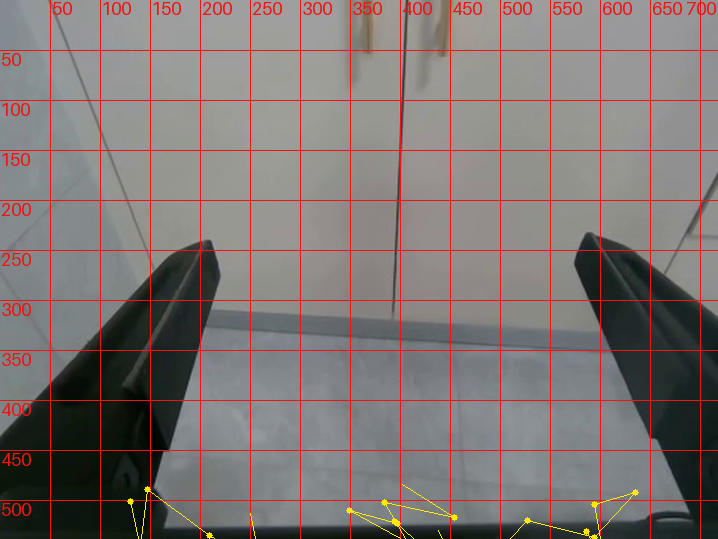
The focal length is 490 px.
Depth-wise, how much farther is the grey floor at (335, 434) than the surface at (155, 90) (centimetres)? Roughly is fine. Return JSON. {"result_cm": 22}
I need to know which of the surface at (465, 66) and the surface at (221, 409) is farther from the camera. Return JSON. {"result": "surface at (221, 409)"}
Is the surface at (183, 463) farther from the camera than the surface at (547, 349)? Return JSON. {"result": false}
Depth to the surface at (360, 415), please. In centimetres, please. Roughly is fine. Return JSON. {"result_cm": 87}
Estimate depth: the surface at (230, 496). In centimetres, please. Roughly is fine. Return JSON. {"result_cm": 78}
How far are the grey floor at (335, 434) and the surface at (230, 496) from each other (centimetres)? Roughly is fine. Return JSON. {"result_cm": 20}
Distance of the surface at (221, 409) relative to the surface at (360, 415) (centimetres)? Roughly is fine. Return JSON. {"result_cm": 26}
